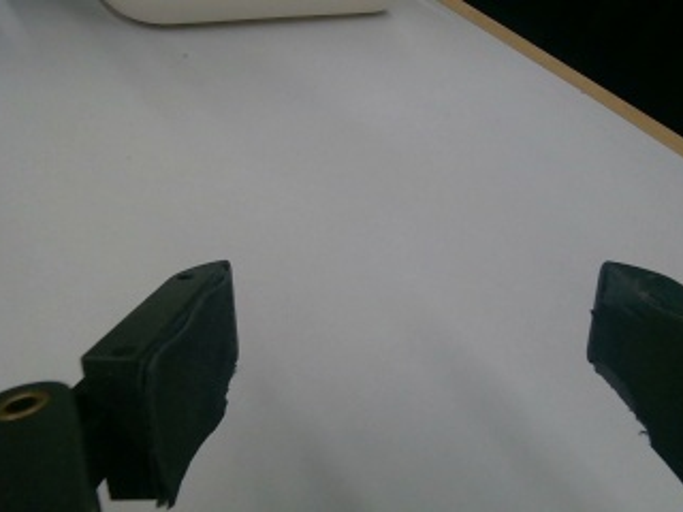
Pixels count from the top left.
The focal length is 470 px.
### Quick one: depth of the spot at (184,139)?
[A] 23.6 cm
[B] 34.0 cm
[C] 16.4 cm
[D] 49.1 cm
A

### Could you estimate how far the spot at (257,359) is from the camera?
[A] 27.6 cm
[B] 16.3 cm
B

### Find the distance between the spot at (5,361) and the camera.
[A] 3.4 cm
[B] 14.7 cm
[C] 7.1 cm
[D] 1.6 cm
B

